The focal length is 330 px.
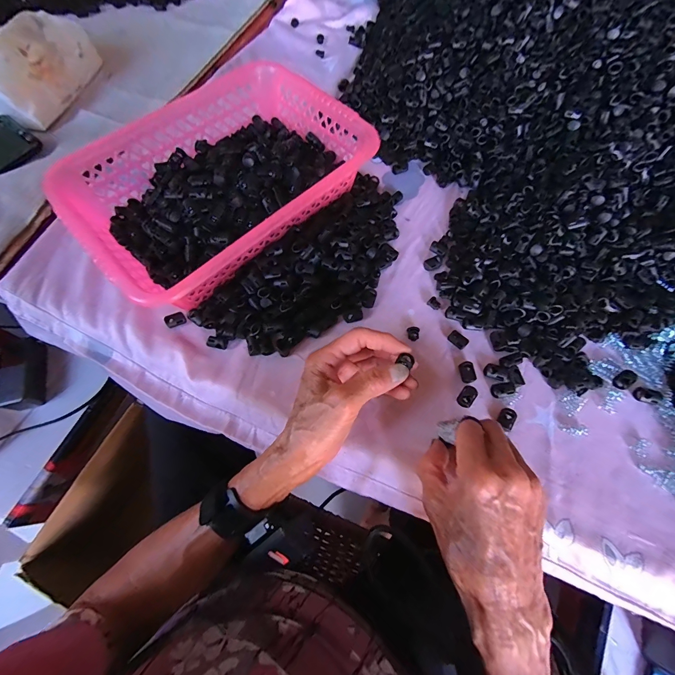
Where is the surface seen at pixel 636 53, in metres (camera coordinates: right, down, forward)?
(0.337, -0.320, 0.374)

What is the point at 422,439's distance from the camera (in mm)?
302

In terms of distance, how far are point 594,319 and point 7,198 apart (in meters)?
0.657

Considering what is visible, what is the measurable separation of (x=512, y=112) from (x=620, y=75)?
111 mm

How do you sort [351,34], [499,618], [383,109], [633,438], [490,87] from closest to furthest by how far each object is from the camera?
[499,618] → [633,438] → [490,87] → [383,109] → [351,34]

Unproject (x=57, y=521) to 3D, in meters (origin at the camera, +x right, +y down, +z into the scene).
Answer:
(-0.482, 0.317, 0.572)

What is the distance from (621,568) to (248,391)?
34.8 cm

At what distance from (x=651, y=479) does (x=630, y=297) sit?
17.7 centimetres

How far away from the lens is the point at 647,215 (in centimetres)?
38.0

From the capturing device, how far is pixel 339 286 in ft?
1.150

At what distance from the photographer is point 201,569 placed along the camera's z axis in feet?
0.944

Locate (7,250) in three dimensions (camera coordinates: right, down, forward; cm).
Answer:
(-37.4, -9.8, 37.6)

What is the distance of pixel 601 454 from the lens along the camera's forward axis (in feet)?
0.988

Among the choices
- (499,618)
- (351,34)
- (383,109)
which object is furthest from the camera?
(351,34)

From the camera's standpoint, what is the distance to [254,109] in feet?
1.414

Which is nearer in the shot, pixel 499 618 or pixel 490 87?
pixel 499 618

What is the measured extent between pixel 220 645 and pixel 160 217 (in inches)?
15.54

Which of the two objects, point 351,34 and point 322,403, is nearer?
point 322,403

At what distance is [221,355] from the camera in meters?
0.348

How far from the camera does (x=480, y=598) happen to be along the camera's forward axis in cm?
21.0

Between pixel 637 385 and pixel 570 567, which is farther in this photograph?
pixel 637 385

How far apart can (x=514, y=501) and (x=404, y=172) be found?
0.396m

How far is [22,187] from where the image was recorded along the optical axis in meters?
0.385
